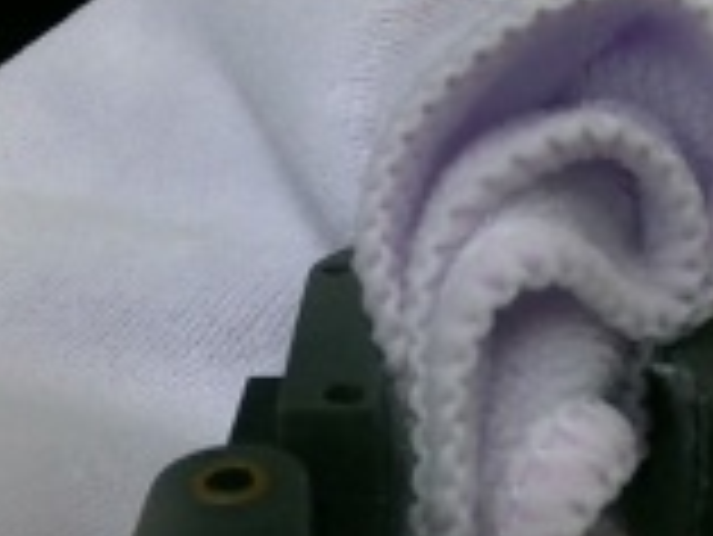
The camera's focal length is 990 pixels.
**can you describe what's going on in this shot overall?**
a pale, whitish-lavender cloth fills most of the view, with its stitched edge bunched into curvy folds on the right. dark gripper parts poke in from the bottom, right up against the folds. the picture is pretty blurry, and there's a black patch in the top left corner.

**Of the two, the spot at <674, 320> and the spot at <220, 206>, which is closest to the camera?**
the spot at <674, 320>

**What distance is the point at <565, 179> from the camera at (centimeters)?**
8.8 cm

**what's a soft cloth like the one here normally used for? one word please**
wiping

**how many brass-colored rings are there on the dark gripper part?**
just one

